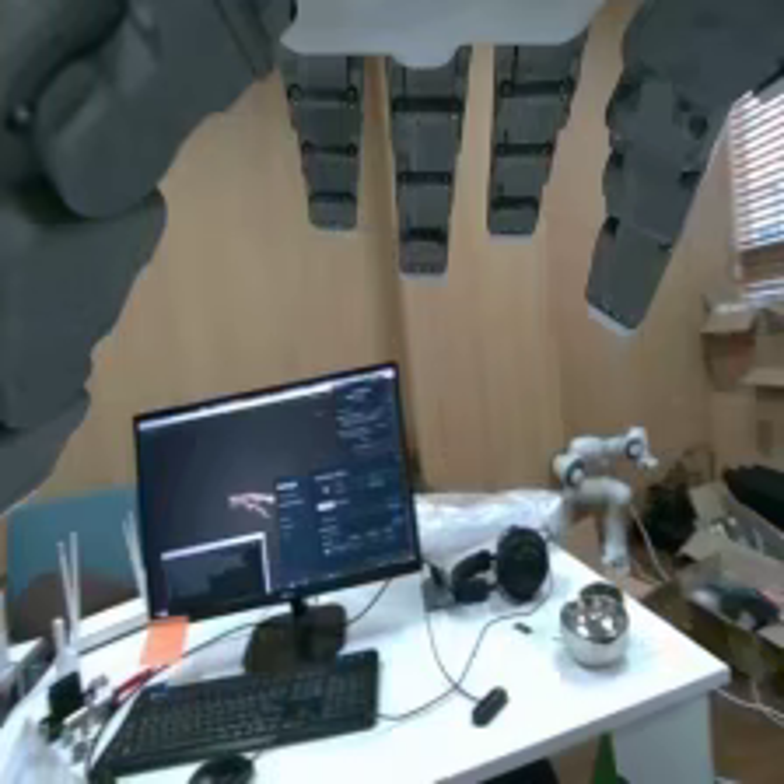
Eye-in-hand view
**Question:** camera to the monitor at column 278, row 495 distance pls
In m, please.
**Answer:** Around 0.97 m.

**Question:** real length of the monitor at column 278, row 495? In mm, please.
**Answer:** Around 532 mm.

